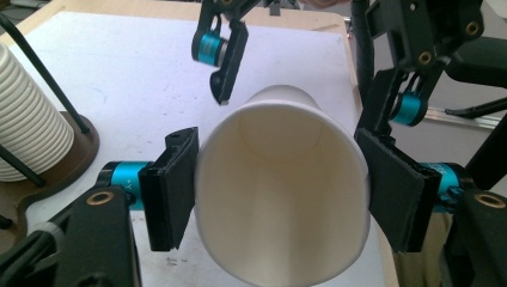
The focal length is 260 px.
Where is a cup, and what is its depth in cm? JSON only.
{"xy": [282, 187], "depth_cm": 12.3}
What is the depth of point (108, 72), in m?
0.352
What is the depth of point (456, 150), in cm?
99.7
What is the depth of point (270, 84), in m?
0.340
